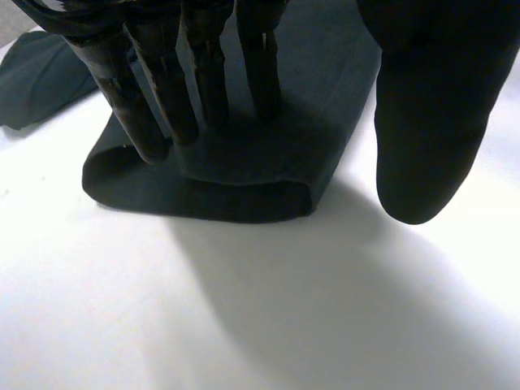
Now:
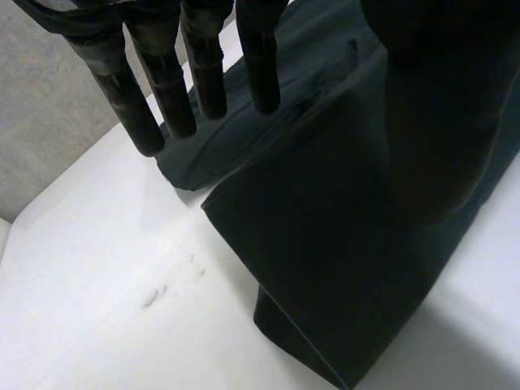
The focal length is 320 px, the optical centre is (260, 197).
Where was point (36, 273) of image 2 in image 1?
out of view
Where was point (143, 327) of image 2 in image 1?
out of view
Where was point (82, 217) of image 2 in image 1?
out of view
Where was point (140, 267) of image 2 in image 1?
out of view
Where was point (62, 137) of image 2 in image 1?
out of view
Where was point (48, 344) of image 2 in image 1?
out of view
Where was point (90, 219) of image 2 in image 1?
out of view
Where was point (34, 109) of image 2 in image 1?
out of view
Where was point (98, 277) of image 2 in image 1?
out of view
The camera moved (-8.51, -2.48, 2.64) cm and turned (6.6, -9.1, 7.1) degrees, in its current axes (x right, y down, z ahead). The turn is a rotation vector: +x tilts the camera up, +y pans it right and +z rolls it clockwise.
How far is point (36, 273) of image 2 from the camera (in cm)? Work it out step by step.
In image 1: out of view, so can't triangulate
Depth by eye ≈ 43.0 cm
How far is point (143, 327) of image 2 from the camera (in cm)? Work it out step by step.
In image 1: out of view, so can't triangulate
Depth by eye ≈ 24.7 cm
